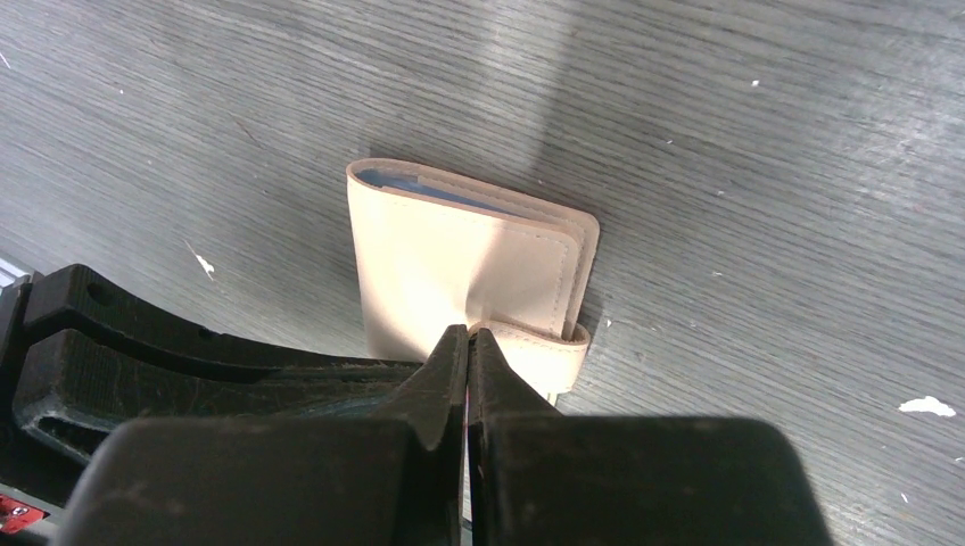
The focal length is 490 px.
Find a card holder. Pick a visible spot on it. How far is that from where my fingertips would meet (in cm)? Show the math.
Where the fingertips would meet: at (466, 339), depth ≈ 14.9 cm
Card holder: at (473, 253), depth ≈ 14.3 cm
Forward = object depth − fingertip depth = 14.3 − 14.9 = -0.6 cm
Right of the fingertips ≈ 0.2 cm
Down from the fingertips ≈ -2.6 cm
Distance = √(forward² + right² + down²) = √((-0.6)² + 0.2² + (-2.6)²) = 2.7 cm
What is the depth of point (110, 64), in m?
0.19
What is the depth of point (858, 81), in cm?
9.7
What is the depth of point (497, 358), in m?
0.11
